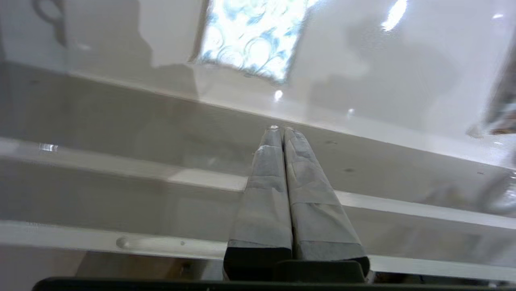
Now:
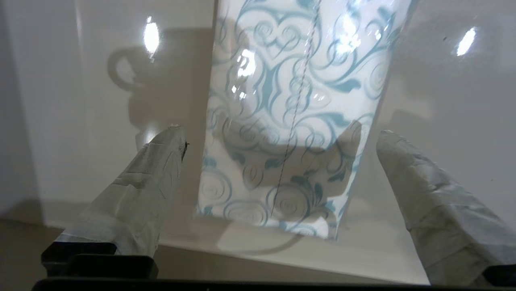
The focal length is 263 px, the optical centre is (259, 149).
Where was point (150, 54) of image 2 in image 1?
out of view
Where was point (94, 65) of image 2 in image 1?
out of view
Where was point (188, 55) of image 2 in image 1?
out of view
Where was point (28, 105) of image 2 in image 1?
out of view
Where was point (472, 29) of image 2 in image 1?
out of view
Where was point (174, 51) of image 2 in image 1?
out of view
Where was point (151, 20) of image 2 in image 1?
out of view
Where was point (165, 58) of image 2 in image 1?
out of view
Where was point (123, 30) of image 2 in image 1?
out of view
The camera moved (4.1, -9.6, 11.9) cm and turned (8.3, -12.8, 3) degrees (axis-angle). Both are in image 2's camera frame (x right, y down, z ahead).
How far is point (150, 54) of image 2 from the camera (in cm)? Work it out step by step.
Match in image 1: out of view, so can't triangulate
Estimated depth ≈ 19.6 cm
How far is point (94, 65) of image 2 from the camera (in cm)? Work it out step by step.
Match in image 1: out of view, so can't triangulate
Estimated depth ≈ 20.1 cm
